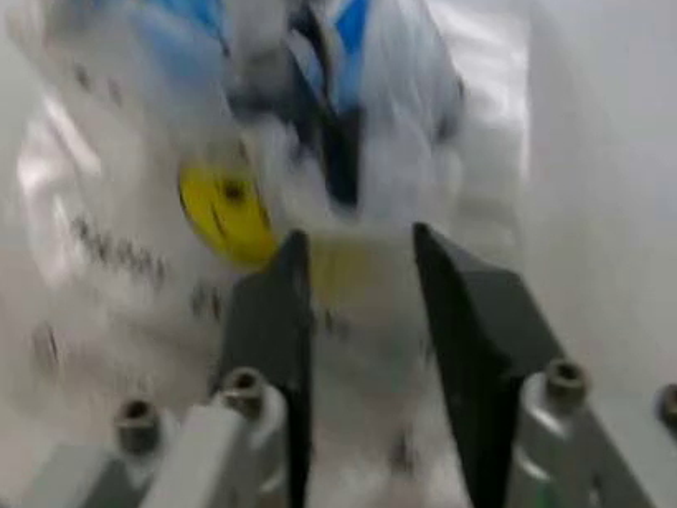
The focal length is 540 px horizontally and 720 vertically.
How far do you reckon point x=473, y=139 is from point x=646, y=136? Report lengths in centimetres. Roughly is fine. Answer: 15
Which sits further from the lens, point x=667, y=10 or point x=12, y=477? Answer: point x=12, y=477
What's the camera depth reading for point x=621, y=271? Report lengths in centimetres. Roughly is fine. Answer: 45
